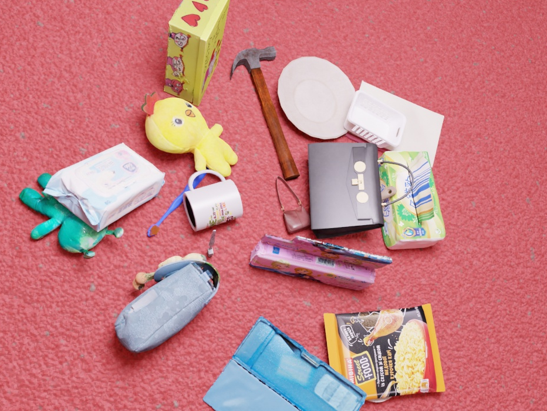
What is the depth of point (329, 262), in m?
0.949
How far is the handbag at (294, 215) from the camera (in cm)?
106.6
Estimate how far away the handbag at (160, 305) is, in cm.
89.9
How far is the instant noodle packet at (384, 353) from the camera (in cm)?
99.2
